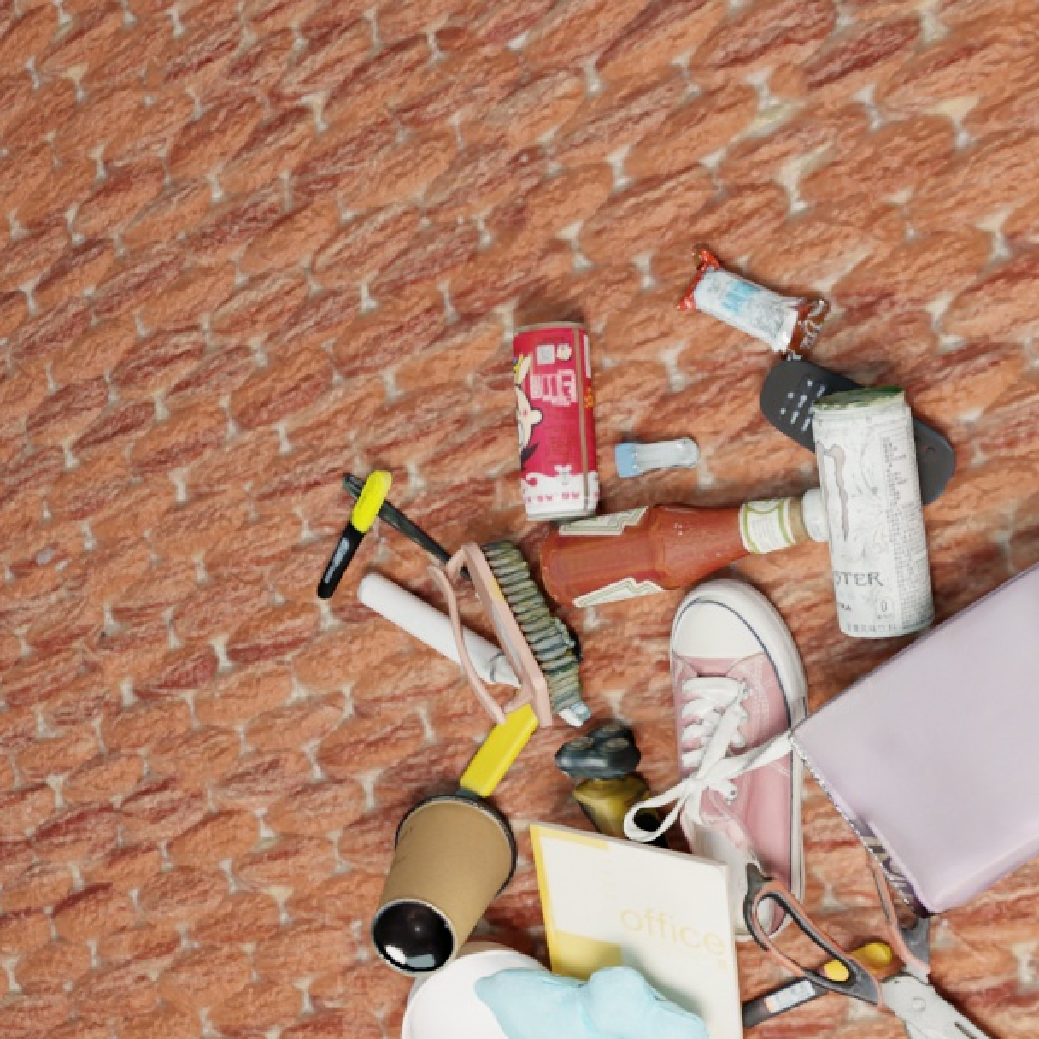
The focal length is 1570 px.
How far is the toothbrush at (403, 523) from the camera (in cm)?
118.0
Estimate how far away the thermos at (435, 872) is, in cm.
111.2
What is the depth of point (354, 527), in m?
1.20
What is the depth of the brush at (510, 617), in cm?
108.7
